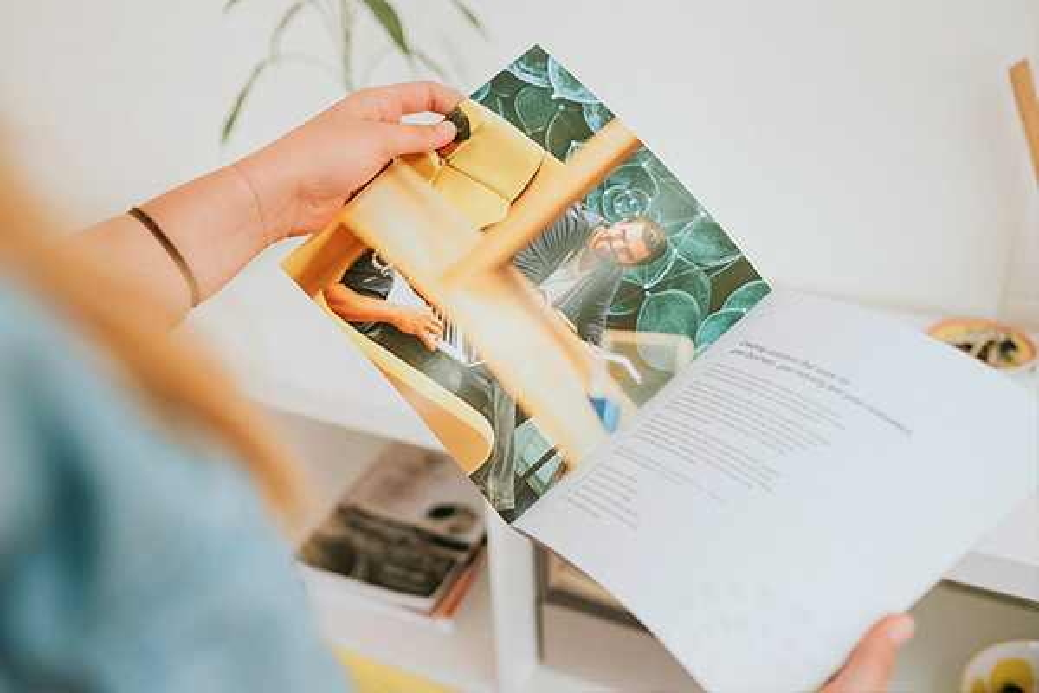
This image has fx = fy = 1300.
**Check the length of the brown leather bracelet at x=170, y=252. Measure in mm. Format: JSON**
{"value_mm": 62}

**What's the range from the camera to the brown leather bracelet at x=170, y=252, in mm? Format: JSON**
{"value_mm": 712}

